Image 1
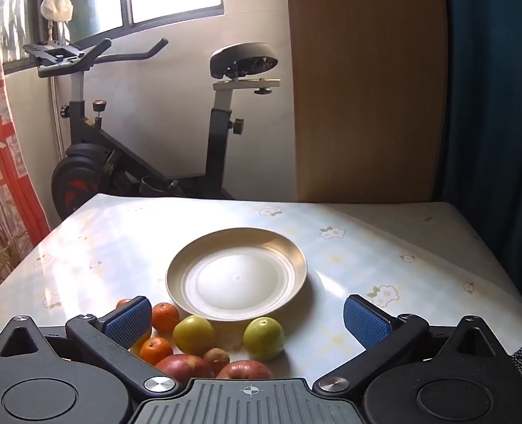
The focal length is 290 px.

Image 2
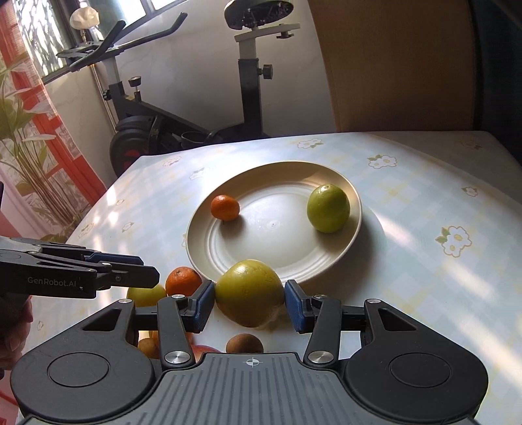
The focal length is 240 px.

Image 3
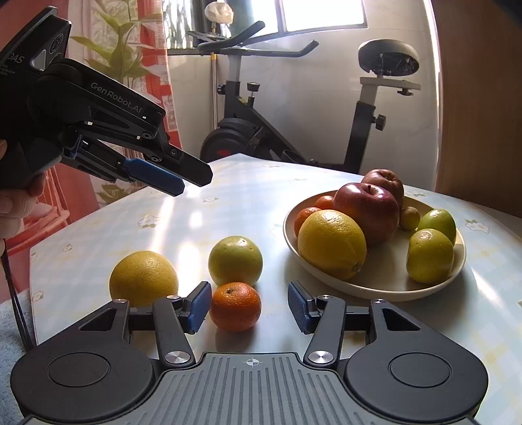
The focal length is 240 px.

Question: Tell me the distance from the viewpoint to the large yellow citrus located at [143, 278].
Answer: 163 millimeters.

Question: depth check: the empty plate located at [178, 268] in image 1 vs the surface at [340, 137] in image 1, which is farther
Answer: The surface at [340, 137] in image 1.

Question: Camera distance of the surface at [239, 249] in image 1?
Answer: 463 millimeters.

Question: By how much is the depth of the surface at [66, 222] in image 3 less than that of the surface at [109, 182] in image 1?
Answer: 387 millimeters.

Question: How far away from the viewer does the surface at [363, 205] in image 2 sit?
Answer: 255 millimeters.

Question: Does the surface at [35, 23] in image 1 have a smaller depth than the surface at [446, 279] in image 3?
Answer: No.

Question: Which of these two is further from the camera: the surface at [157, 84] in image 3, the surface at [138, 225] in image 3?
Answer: The surface at [157, 84] in image 3.

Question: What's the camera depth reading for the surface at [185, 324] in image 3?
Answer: 87 millimeters.

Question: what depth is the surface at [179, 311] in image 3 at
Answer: 91 millimeters.

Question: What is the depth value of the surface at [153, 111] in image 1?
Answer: 1195 millimeters.

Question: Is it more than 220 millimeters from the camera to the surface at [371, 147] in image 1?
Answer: Yes.

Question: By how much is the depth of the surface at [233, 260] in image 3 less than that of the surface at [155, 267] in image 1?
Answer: 250 millimeters.

